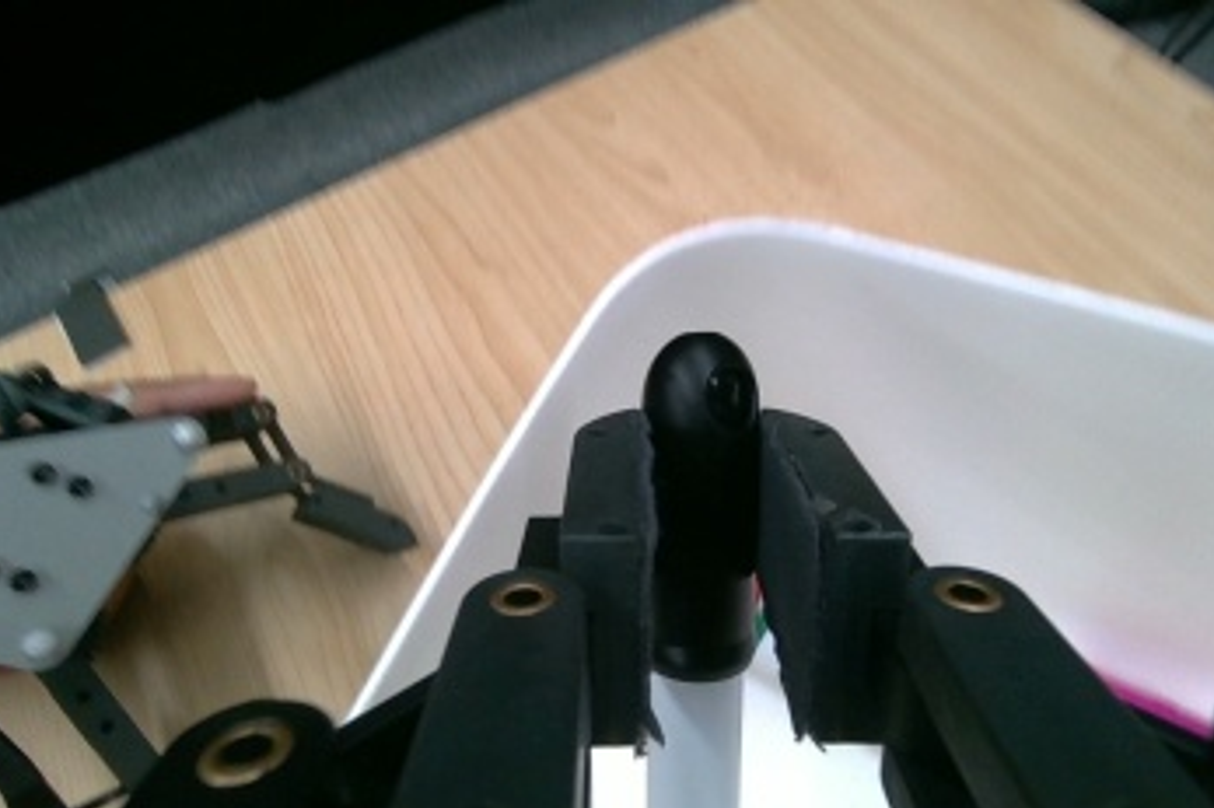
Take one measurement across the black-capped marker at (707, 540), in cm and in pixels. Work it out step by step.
True span: about 5.0 cm
Opposite edges: (699, 333), (714, 679)
Span in pixels = sqrt((714 - 699)^2 + (679 - 333)^2) = 346 px
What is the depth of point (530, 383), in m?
0.31
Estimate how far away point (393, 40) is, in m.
1.35
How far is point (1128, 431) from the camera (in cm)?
16.0
